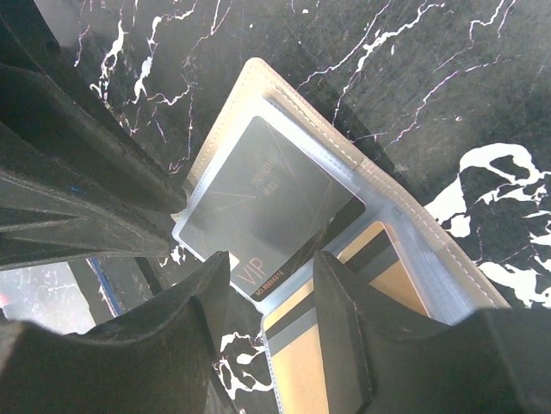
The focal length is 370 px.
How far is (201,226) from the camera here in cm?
17.7

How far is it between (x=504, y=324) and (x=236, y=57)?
0.556 feet

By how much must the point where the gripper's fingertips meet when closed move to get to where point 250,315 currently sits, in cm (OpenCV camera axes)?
(-0.7, 4.2, 6.1)

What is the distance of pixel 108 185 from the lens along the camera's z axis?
159 millimetres

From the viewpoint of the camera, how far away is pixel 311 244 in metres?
0.15

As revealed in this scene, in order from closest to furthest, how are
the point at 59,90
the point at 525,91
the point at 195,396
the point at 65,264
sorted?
the point at 195,396 < the point at 525,91 < the point at 59,90 < the point at 65,264

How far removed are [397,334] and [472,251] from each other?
0.08m

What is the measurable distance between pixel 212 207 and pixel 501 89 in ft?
0.39

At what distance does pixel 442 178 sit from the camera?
0.13 m

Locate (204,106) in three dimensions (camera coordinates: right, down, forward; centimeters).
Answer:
(-3.8, -5.3, 19.8)

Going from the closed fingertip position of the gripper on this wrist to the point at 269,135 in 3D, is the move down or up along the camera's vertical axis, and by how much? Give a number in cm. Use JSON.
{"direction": "up", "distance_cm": 4.6}

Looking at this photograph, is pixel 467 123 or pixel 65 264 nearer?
pixel 467 123

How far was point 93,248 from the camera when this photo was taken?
154 millimetres

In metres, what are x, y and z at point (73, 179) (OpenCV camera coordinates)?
(-0.071, -0.010, 0.130)

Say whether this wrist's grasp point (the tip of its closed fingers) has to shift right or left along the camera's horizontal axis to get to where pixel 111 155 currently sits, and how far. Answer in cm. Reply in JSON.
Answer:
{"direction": "left", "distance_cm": 5.9}

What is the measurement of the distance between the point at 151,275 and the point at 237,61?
0.579ft

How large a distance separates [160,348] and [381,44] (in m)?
0.12

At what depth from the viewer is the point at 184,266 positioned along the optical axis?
24.1 cm

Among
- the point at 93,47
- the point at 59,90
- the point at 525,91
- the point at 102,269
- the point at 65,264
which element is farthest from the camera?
the point at 65,264

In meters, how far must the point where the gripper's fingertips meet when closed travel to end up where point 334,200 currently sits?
0.04

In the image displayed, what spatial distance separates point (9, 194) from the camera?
13.0cm

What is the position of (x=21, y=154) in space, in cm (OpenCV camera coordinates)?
(-8.0, -1.6, 11.6)

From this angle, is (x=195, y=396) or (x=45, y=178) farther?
(x=45, y=178)

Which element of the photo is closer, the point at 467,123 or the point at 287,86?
the point at 467,123

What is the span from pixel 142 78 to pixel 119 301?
0.19 meters

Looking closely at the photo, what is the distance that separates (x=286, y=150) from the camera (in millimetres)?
141

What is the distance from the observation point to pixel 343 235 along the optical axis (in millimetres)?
142
